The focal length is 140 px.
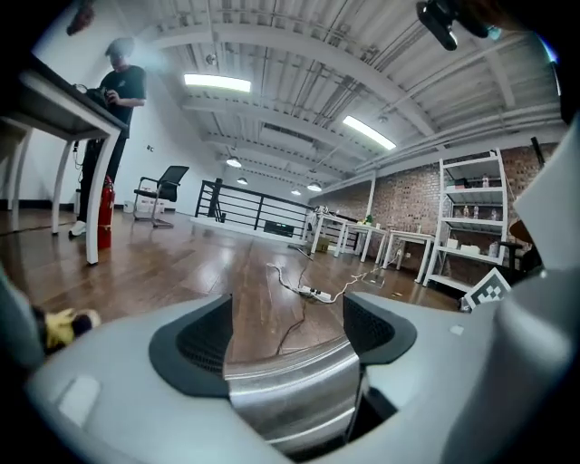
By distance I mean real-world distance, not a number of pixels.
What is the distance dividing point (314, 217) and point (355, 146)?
7.889 feet

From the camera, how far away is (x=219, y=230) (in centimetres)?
249.8

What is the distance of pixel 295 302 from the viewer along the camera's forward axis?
0.723m

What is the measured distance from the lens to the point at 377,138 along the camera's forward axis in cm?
199.0

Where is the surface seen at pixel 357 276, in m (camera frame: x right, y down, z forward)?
(0.789, 0.561, 1.431)

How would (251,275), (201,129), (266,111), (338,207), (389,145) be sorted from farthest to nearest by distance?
(338,207) → (201,129) → (266,111) → (389,145) → (251,275)

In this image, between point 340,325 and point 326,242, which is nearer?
point 340,325

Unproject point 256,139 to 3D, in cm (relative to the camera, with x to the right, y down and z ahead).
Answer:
(-104.4, -291.9, 394.9)

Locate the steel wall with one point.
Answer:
[291,400]

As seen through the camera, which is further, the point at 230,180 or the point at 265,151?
the point at 230,180

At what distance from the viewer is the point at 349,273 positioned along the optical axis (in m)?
1.563

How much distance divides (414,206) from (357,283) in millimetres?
2452

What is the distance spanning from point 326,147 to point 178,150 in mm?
4139

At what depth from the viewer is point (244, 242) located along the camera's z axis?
1988 millimetres

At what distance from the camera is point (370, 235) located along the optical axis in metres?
2.514

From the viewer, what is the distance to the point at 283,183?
242.55 inches

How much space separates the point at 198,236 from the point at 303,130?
3.060 metres

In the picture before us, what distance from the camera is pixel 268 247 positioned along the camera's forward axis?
2.028 meters
